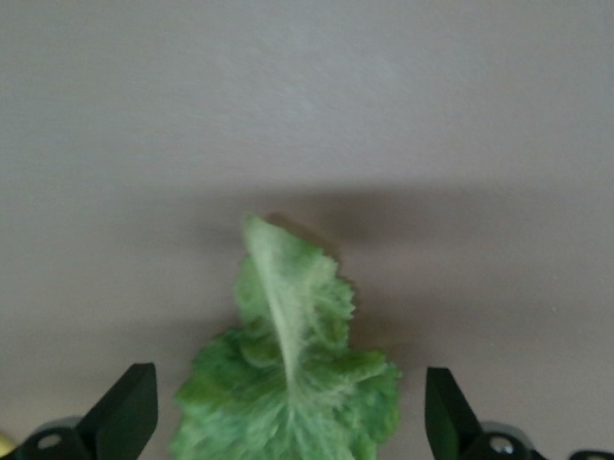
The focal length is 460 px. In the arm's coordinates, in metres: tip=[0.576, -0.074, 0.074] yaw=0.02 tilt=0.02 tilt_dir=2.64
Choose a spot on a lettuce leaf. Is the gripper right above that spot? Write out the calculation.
Lettuce leaf: pixel (289, 410)
Spot straight below the gripper: (304, 322)
Offset right in the picture ≈ -0.008 m
Offset up in the picture ≈ -0.048 m
Picture right, in the arm's axes = (cos(yaw), sin(yaw)) = (cos(0.02), sin(0.02)) = (1.000, 0.020)
Picture up, in the arm's axes = (-sin(yaw), cos(yaw)) = (-0.020, 1.000)
Move = offset right * picture right + offset up * picture up = -0.008 * (1.000, 0.020) + (-0.048) * (-0.020, 1.000) = (-0.007, -0.048) m
New position = tip + move = (0.576, -0.074) + (-0.007, -0.048) = (0.569, -0.122) m
Distance to move = sqrt((-0.007)^2 + (-0.048)^2) = 0.049 m
Lined up (within 0.02 m)? 0.049 >= 0.02, so no
